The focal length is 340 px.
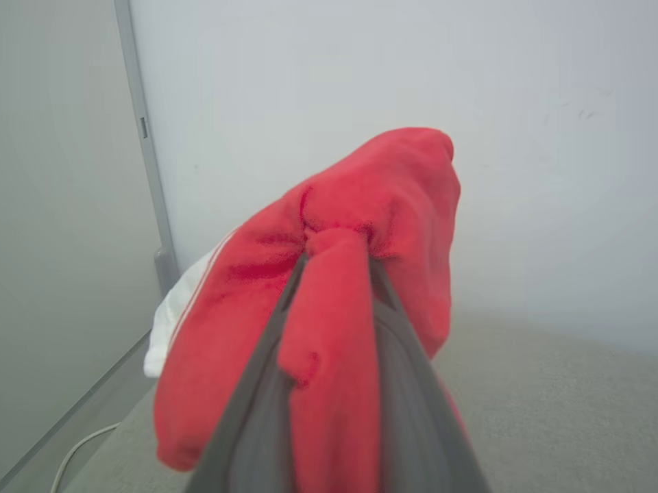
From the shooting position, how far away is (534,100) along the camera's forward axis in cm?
42.1

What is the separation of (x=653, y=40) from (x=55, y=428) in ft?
3.47

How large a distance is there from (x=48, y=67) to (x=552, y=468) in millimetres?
758

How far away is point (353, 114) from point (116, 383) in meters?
0.69

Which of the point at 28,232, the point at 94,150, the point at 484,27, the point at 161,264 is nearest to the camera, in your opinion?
the point at 484,27

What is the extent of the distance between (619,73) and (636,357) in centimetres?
35.2

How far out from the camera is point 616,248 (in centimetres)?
46.3

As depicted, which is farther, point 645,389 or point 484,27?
point 484,27

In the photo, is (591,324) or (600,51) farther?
(591,324)

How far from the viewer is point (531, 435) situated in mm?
287

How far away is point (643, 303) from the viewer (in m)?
0.48

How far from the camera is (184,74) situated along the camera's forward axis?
0.60 metres

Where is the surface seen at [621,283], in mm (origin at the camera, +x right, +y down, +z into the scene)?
(452, 59, 482)

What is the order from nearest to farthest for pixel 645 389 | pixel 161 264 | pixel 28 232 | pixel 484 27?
1. pixel 645 389
2. pixel 484 27
3. pixel 28 232
4. pixel 161 264

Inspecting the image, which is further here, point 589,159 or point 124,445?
point 589,159

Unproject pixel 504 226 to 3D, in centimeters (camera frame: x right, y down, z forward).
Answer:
(27.6, -3.2, 51.0)

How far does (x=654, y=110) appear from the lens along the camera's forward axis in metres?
0.38

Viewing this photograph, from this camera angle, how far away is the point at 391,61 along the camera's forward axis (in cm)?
46.6

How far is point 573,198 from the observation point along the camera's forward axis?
1.495 feet

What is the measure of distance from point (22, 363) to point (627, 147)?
3.064ft

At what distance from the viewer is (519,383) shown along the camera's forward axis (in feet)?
1.11

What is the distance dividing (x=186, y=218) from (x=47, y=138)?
0.29m

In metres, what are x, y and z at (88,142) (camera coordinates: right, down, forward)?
(-0.392, -0.170, 0.553)
